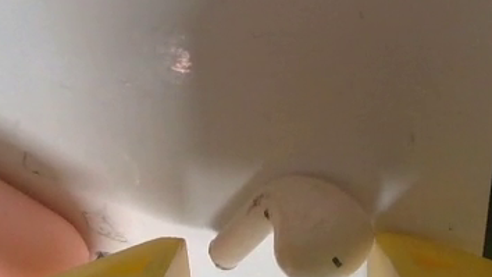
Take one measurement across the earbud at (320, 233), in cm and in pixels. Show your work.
True size: about 2.4 cm
Opposite edges: (236, 216), (372, 244)
Size in pixels = sqrt((372 - 236)^2 + (244 - 216)^2) = 139 px
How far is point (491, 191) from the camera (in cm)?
8.0
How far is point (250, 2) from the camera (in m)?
0.08
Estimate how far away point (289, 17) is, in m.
0.07
